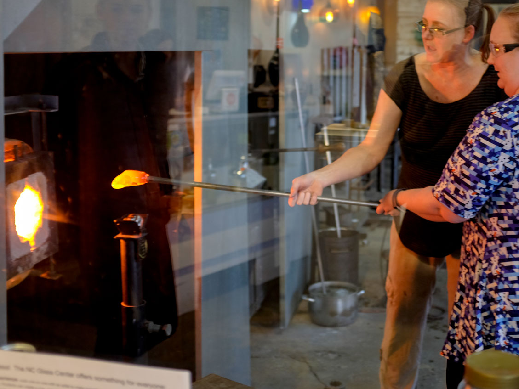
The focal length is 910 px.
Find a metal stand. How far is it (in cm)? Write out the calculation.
Location: (134, 284)
Endpoints: (130, 214), (139, 355)
Span in the image = √((139 − 130)² + (355 − 214)²) = 141 px
Actual span ≈ 49.5 cm
Depth = focal length × actual span ÷ span in the image = 910 × 49.5 ÷ 141 = 319.5 cm
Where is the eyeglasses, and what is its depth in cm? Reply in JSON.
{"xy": [511, 47], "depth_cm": 270.6}
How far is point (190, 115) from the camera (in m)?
4.164
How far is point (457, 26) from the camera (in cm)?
309.8
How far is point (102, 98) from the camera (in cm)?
352.9
